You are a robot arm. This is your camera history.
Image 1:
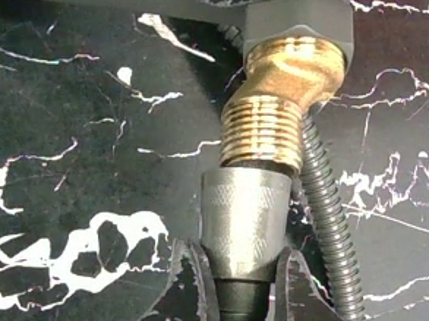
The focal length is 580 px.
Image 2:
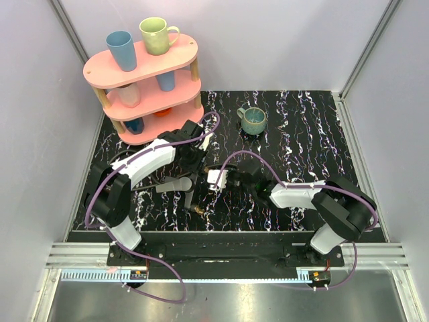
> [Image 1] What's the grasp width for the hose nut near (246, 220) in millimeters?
20
